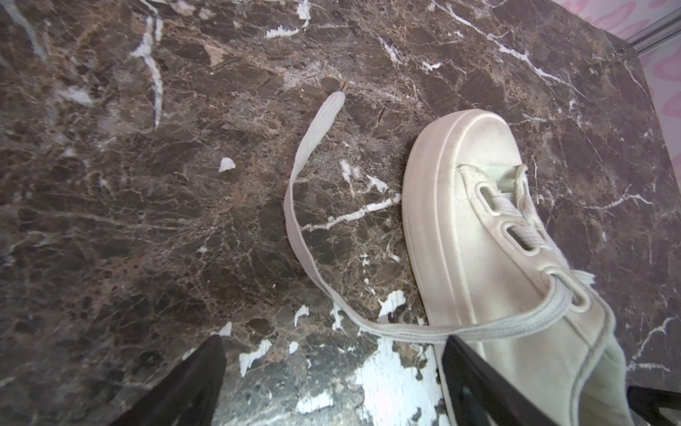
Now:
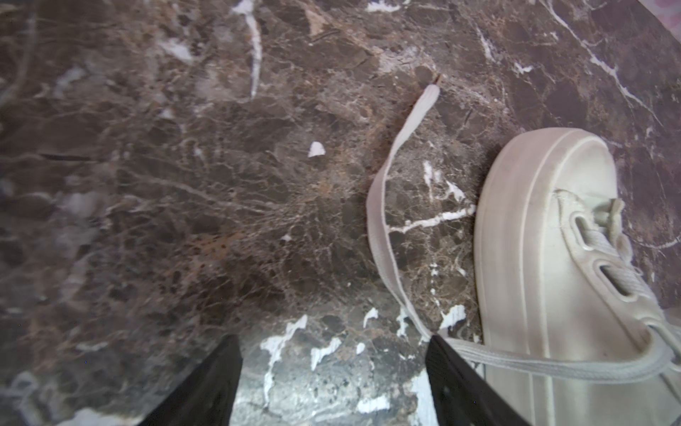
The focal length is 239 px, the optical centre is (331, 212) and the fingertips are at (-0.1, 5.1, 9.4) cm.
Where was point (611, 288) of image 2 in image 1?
[516, 246]
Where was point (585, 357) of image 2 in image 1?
[504, 316]
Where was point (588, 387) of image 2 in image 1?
[511, 344]
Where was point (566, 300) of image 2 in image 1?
[483, 265]
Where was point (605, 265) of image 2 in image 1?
[511, 226]
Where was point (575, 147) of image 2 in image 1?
[469, 125]
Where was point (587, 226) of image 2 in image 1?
[492, 194]
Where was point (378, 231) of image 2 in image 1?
[294, 231]
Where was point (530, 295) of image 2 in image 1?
[451, 268]
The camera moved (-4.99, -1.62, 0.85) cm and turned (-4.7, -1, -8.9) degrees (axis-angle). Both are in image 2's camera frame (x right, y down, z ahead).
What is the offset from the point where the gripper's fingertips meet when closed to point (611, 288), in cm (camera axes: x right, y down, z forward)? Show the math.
In image 1: (516, 246)
Lens distortion: small
Corrected for the turn = (516, 246) rotated by (4.7, 1, 8.9) degrees = (514, 255)
Shift in x = 514 - 611 = -97 px
Pixels from centre = 514 - 331 = 183 px
Depth = (focal length * move right - pixels from centre * move ahead) / shift = (239 * (-4.99) - 183 * 0.85) / (-97) = (-1192.61 - 155.55) / (-97) = -1348.16 / (-97) = 13.9 cm
Right of the camera ~ 16.4 cm
Down from the camera ~ 4.1 cm
From the fingertips = (right, down, depth) - fingertips = (16.4, 4.1, 13.9) - (-0.1, 5.1, 9.4) = (16.5, -1.0, 4.5) cm
Is that point where the fingertips would close? no
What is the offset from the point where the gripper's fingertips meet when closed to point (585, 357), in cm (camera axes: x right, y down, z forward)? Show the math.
In image 1: (504, 316)
Lens distortion: small
Corrected for the turn = (504, 316) rotated by (4.7, 1, 8.9) degrees = (488, 319)
Shift in x = 488 - 585 = -97 px
Pixels from centre = 488 - 331 = 157 px
Depth = (focal length * move right - pixels from centre * move ahead) / shift = (239 * (-4.99) - 157 * 0.85) / (-97) = (-1192.61 - 133.45) / (-97) = -1326.06 / (-97) = 13.7 cm
Right of the camera ~ 14.6 cm
Down from the camera ~ 7.8 cm
From the fingertips = (right, down, depth) - fingertips = (14.6, 7.8, 13.7) - (-0.1, 5.1, 9.4) = (14.7, 2.7, 4.3) cm
Is that point where the fingertips would close? no
